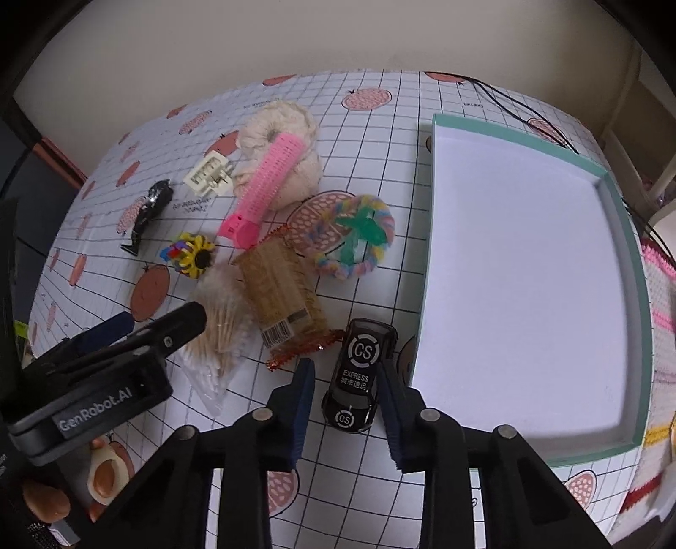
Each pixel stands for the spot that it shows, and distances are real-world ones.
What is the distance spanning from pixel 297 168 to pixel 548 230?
9.29 inches

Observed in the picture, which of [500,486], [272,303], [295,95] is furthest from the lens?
[295,95]

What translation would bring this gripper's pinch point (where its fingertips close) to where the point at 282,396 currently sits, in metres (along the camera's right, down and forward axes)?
(-0.024, 0.000, -0.039)

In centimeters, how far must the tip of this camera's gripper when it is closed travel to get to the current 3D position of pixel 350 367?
1.4

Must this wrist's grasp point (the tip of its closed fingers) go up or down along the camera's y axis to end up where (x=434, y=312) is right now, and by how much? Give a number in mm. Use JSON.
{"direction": "up", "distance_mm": 27}

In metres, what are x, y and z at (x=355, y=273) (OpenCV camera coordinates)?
(0.008, -0.017, 0.180)

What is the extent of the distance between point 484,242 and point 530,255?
0.145 ft

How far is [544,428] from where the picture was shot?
0.424ft

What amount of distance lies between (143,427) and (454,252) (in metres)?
0.33

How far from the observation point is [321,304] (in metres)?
0.19

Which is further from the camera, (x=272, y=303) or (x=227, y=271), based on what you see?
(x=227, y=271)

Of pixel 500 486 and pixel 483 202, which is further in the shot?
pixel 483 202

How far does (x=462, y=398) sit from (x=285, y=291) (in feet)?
0.45

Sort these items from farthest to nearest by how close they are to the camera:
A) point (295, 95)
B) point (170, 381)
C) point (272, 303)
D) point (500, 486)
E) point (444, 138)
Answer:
1. point (295, 95)
2. point (444, 138)
3. point (170, 381)
4. point (272, 303)
5. point (500, 486)

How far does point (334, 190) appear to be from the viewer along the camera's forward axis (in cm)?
22.3

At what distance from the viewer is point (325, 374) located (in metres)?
0.17

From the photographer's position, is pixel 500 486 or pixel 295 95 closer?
pixel 500 486

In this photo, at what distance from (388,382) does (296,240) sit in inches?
5.89

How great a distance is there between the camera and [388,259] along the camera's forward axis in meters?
0.19

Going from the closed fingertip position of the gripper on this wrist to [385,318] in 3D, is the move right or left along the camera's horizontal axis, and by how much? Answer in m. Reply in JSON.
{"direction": "right", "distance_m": 0.028}

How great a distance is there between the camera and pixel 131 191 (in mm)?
315

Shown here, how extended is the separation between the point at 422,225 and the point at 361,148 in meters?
0.11

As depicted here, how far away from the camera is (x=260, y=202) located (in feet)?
0.64

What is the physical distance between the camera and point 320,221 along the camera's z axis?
213 millimetres

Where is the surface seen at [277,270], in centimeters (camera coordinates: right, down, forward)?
(-4.5, -1.9, 17.6)

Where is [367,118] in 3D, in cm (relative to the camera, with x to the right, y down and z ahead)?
(2.9, -21.6, 25.6)

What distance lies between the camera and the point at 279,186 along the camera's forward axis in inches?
7.96
